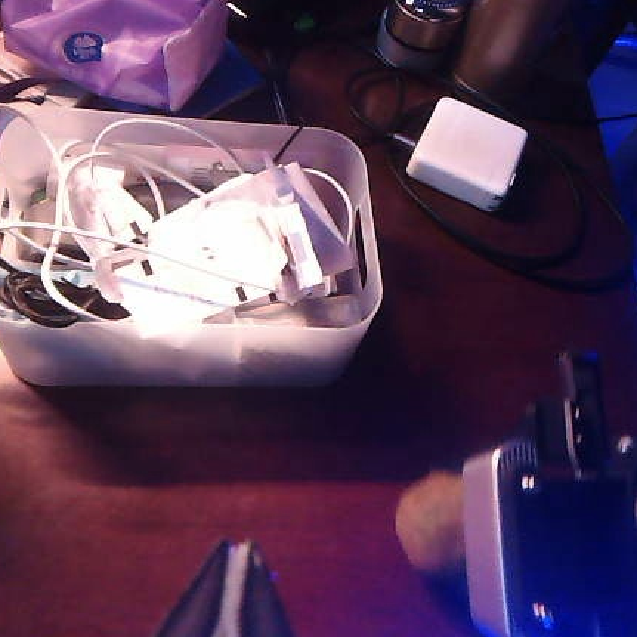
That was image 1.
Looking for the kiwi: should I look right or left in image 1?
right
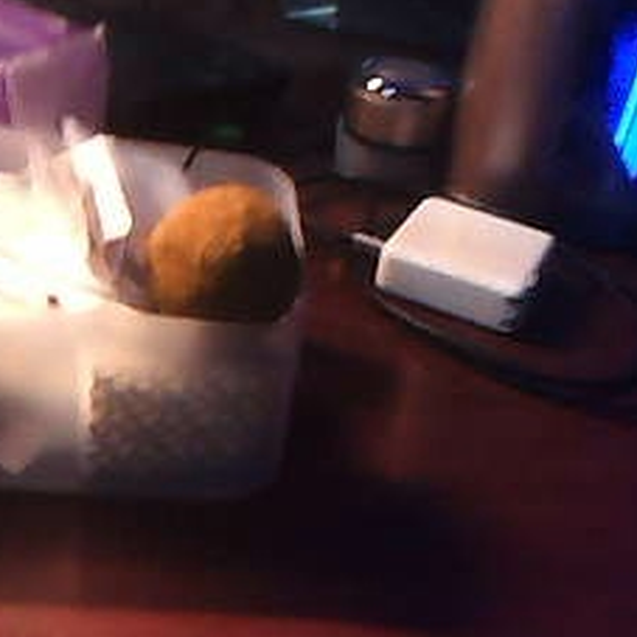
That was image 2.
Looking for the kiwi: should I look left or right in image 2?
left
